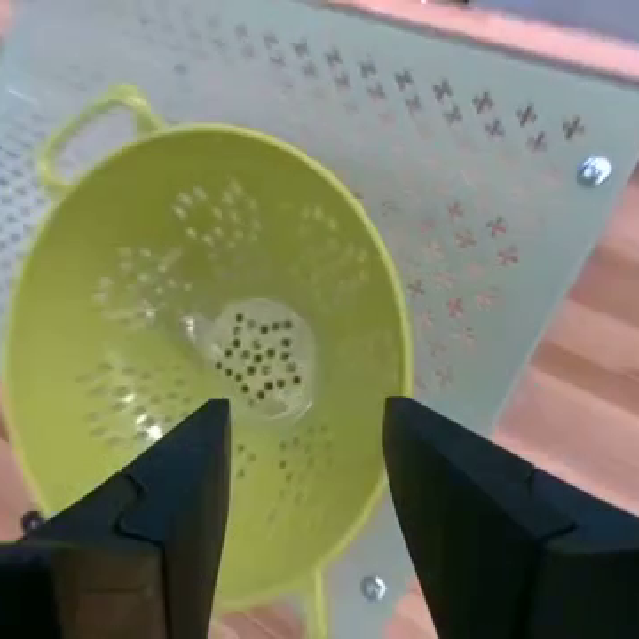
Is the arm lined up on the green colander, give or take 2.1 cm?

no

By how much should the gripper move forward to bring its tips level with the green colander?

approx. 14.1 cm

